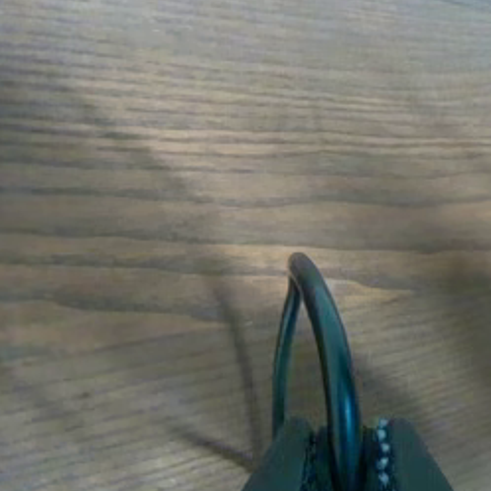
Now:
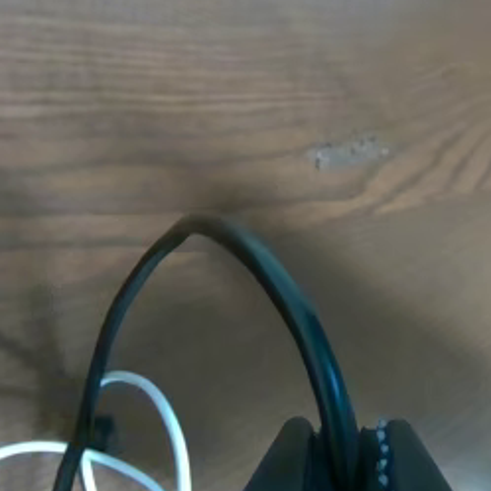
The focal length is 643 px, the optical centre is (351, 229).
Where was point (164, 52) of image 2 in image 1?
[379, 97]
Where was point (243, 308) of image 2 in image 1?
[443, 349]
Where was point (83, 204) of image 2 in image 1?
[304, 236]
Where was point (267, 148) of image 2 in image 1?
[470, 192]
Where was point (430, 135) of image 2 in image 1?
out of view
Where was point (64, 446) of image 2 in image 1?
hidden
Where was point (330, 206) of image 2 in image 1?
out of view
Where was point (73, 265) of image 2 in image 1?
hidden
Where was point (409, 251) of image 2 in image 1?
out of view
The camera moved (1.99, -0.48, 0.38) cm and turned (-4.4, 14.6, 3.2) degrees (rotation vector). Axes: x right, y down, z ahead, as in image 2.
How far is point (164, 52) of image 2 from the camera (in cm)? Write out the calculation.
Match in image 1: (379, 97)
Lens distortion: small
With the camera's turn undone = (379, 97) rotated by (4.4, -14.6, -3.2) degrees = (203, 44)
Parallax in x = 203 - 164 = 39 px
Pixels from centre = 203 - 351 = -148 px
Depth = (focal length * move right - pixels from centre * move ahead) / parallax = (643 * 1.99 - (-148) * 0.38) / 39 = (1279.57 - (-56.24)) / 39 = 1335.81 / 39 = 34.3 cm
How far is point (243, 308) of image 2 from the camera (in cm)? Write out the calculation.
Match in image 1: (443, 349)
Lens distortion: small
With the camera's turn undone = (443, 349) rotated by (4.4, -14.6, -3.2) degrees = (283, 297)
Parallax in x = 283 - 243 = 40 px
Pixels from centre = 283 - 351 = -68 px
Depth = (focal length * move right - pixels from centre * move ahead) / parallax = (643 * 1.99 - (-68) * 0.38) / 40 = (1279.57 - (-25.84)) / 40 = 1305.41 / 40 = 32.6 cm
